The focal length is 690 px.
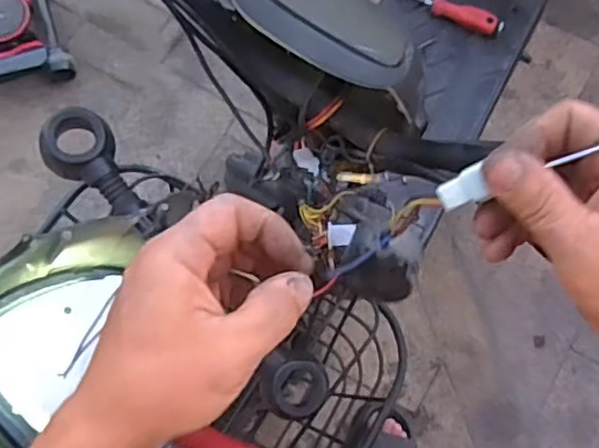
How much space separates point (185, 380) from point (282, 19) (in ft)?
0.80

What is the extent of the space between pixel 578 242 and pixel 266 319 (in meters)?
0.13

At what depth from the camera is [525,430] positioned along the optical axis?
119.2 centimetres

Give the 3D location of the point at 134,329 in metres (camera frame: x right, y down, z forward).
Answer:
(-0.066, 0.043, 0.286)

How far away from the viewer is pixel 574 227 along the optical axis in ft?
0.88

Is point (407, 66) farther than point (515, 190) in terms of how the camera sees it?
Yes

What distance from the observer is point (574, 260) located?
10.58 inches

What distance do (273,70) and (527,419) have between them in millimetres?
937

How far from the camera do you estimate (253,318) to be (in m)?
0.29

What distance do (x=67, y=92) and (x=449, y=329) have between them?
0.88m

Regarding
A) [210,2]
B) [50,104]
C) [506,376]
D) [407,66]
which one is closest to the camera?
[407,66]

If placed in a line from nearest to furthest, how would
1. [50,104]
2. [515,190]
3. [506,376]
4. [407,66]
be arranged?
[515,190], [407,66], [506,376], [50,104]

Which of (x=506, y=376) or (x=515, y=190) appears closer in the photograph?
(x=515, y=190)

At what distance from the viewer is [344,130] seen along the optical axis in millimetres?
489

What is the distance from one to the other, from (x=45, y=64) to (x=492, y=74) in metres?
0.86

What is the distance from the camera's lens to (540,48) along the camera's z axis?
127.5 cm

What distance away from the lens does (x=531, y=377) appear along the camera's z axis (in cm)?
118.8

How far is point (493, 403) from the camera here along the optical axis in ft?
3.97

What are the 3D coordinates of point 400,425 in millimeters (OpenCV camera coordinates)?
(179, 352, 1196)

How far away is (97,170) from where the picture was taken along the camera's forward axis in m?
0.51

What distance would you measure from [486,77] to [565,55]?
13.75 inches

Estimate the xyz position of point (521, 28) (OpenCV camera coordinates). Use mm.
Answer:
(340, -300, 1017)

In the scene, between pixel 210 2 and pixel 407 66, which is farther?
pixel 210 2
